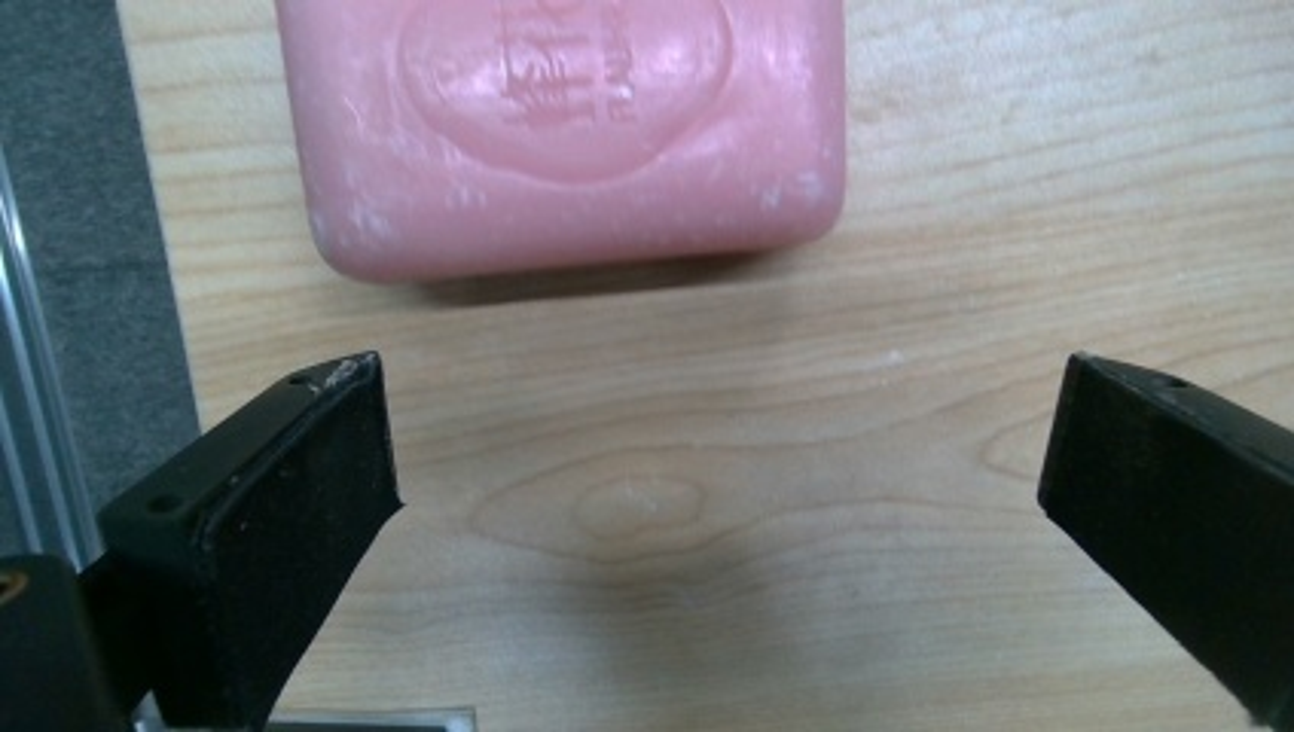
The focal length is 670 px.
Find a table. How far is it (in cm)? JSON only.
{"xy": [733, 459], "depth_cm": 12.4}
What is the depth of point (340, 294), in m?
0.117
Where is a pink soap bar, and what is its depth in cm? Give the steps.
Location: (566, 129)
Endpoints: (297, 141), (843, 141)
Size in pixels = 843 - 297 = 546 px
Physical size ≈ 7.3 cm
Distance from the camera = focal length · physical size / size in pixels = 670 · 7.3 / 546 = 9.0 cm
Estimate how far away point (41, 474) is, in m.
0.773
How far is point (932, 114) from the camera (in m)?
0.115
